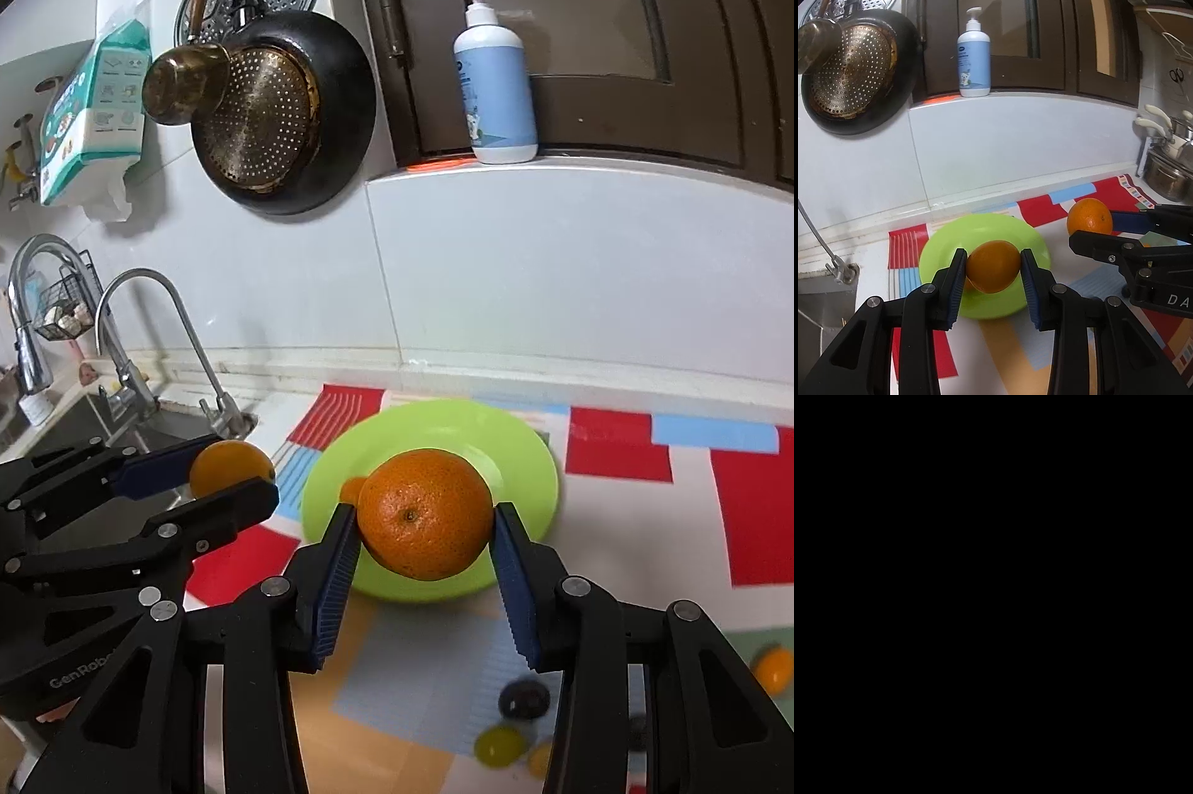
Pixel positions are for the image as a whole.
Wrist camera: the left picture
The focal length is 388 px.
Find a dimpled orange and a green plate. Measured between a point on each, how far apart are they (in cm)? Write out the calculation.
Dimpled orange: at (425, 514), depth ≈ 9.9 cm
Green plate: at (507, 442), depth ≈ 34.4 cm
Gap in the image plane ≈ 7.5 cm
Depth gap = 34.4 − 9.9 = 24.5 cm
Total distance = √(gap in the image plane² + depth gap²) = √(7.5² + 24.5²) = 25.6 cm
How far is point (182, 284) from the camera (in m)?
0.474
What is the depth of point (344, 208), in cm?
33.4
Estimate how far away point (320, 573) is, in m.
0.077
